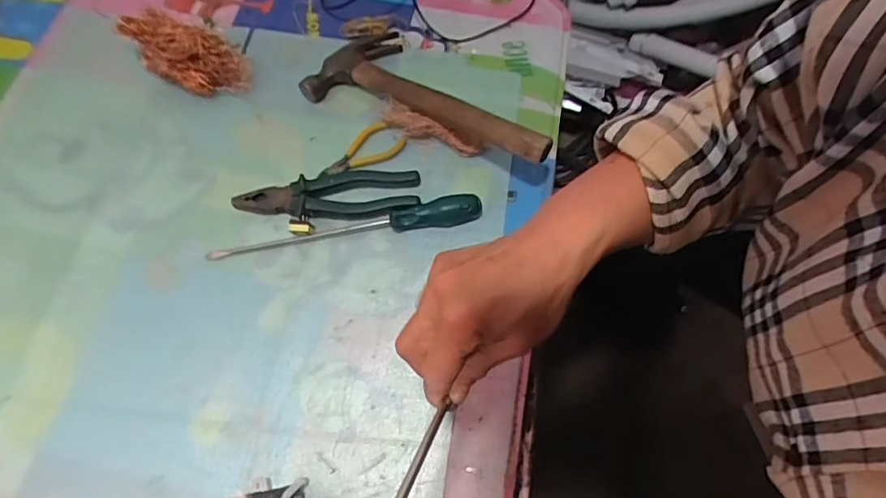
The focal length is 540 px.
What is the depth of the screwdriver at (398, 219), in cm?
55.2
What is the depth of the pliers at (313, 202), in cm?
56.9
